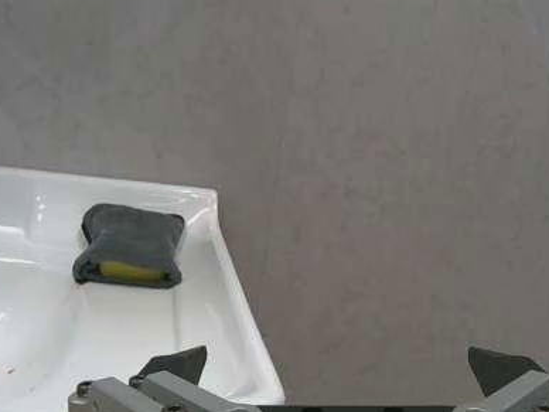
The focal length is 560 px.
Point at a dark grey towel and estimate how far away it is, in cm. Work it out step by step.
Location: (135, 237)
Endpoints: (89, 243), (176, 249)
Size in pixels = sqrt((176 - 89)^2 + (249 - 243)^2) = 87 px
True size ≈ 8.8 cm
Depth = focal length * true size / size in pixels = 560 * 8.8 / 87 = 56.6 cm
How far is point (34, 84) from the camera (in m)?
0.651
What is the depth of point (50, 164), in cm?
68.1
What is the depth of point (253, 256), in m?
0.786
